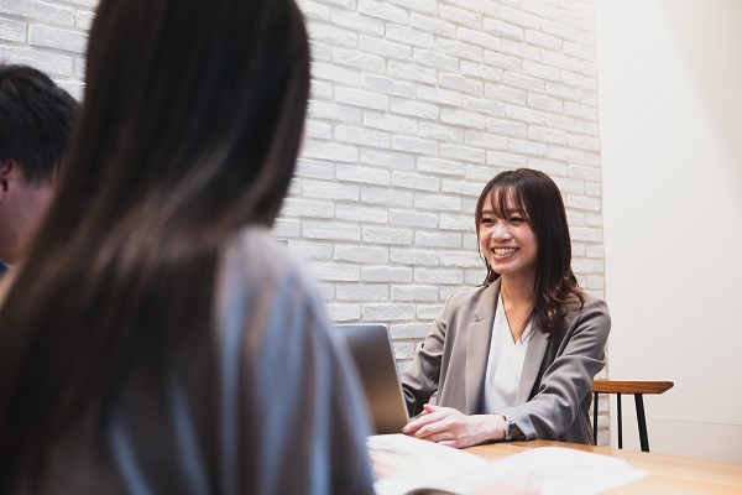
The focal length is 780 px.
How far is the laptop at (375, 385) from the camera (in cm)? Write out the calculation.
Endpoints: (361, 323), (399, 432)
True size ≈ 23.3 cm
Size in the image = √((399 - 361)² + (432 - 323)²) = 115 px
Depth = focal length × true size / size in the image = 780 × 23.3 / 115 = 158.0 cm
